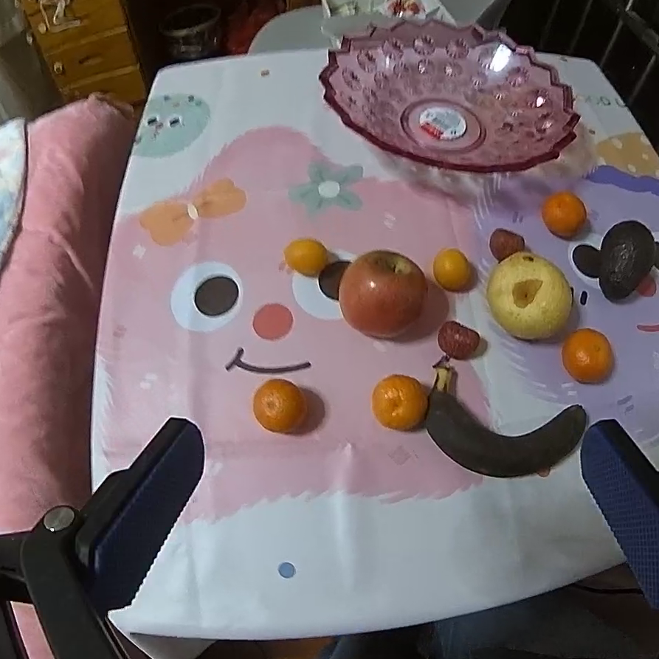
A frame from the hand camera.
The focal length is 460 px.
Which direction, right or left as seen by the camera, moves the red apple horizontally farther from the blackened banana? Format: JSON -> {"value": "left"}
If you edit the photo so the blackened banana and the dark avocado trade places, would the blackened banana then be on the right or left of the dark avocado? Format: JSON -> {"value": "right"}
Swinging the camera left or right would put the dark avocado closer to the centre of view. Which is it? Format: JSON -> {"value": "right"}
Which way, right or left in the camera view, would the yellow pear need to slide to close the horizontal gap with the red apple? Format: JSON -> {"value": "left"}
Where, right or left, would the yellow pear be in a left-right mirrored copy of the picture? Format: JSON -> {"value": "left"}
